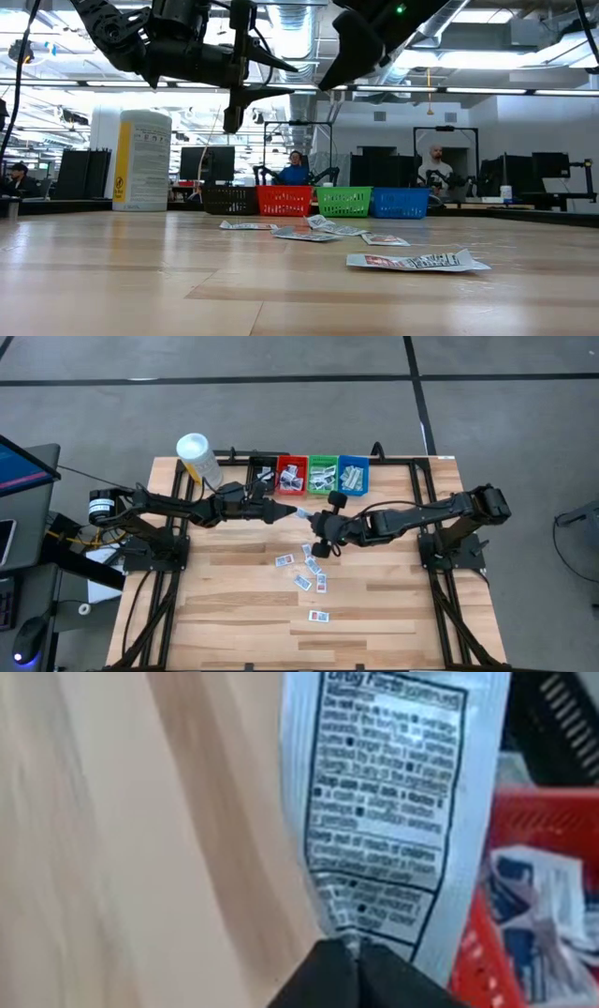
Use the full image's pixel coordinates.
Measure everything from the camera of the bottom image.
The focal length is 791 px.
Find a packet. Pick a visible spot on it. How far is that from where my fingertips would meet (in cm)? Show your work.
Where the fingertips would meet: at (358, 973), depth ≈ 10.9 cm
Packet: at (346, 912), depth ≈ 11.1 cm
Forward = object depth - fingertip depth = 11.1 - 10.9 = 0.2 cm
Right of the fingertips ≈ -0.2 cm
Down from the fingertips ≈ -0.8 cm
Distance = √(forward² + right² + down²) = √(0.2² + (-0.2)² + (-0.8)²) = 0.8 cm
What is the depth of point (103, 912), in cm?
31.4
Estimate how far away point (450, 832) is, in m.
0.112
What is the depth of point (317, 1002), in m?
0.085
